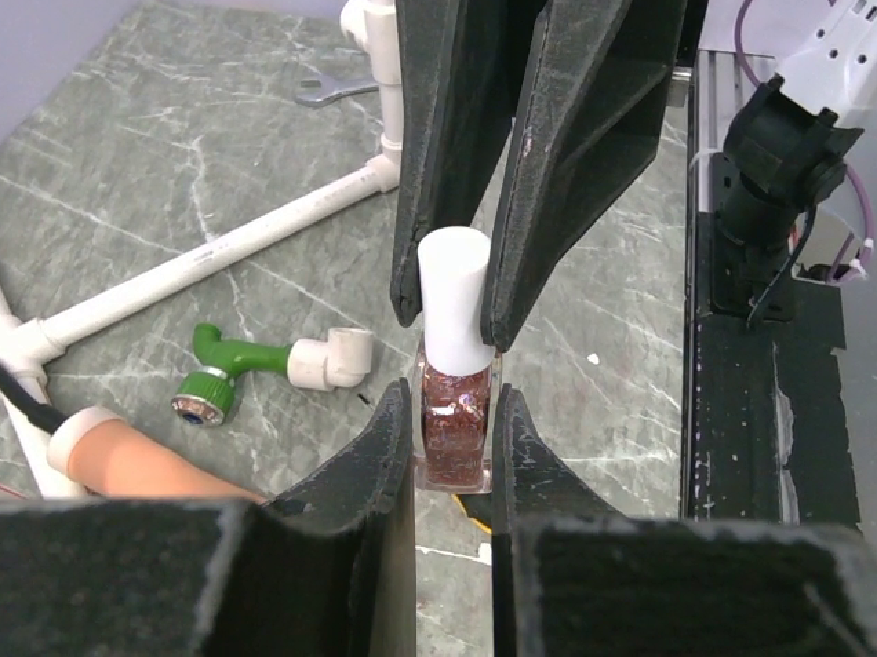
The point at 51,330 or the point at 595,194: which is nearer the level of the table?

The point at 51,330.

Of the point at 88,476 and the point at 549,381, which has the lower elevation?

The point at 549,381.

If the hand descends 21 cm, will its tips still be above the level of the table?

Yep.

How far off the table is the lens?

42.3 cm.

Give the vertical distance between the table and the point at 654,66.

33.7 cm.

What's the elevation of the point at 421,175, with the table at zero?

33.7 cm.

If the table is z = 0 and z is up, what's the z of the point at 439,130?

34.4 cm.

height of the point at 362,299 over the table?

0.0 cm.

